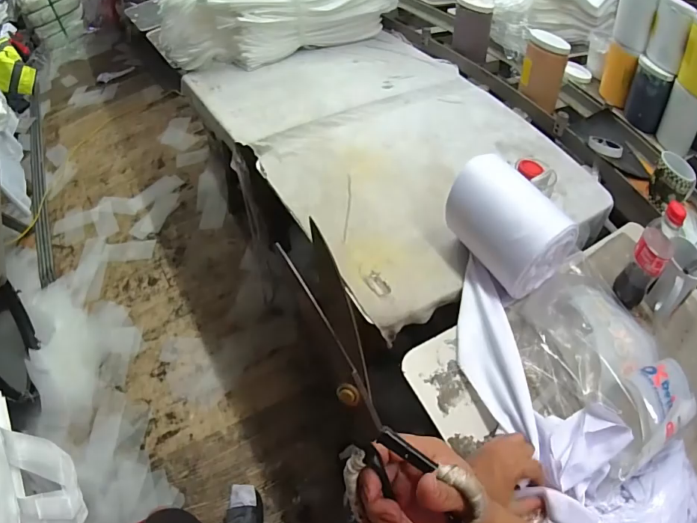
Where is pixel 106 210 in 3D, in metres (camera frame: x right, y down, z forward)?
(-1.082, -0.258, 1.900)

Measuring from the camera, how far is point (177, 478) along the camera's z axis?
1.170m

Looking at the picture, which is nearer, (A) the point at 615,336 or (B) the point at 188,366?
(A) the point at 615,336

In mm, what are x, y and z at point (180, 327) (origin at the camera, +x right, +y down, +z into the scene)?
(-579, 225, 1514)

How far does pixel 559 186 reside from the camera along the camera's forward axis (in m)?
0.780

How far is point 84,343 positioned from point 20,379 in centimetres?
29.3

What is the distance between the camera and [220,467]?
1207 mm

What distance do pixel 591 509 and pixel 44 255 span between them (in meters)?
2.116

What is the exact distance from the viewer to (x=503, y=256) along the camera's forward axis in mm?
565

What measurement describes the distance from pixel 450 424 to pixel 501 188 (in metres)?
0.289

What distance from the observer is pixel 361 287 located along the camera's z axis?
637mm

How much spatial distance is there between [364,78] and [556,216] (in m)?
0.589

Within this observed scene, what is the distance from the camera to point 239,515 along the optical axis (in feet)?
3.462

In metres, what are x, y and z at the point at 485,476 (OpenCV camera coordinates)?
(0.151, 0.210, 0.425)

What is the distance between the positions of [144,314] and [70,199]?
90.5 cm

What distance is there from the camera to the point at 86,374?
136.4 cm

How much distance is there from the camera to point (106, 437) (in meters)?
1.237

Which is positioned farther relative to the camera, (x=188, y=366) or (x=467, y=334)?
(x=188, y=366)

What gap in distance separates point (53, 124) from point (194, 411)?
223.7cm

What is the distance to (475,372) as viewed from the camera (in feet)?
1.797
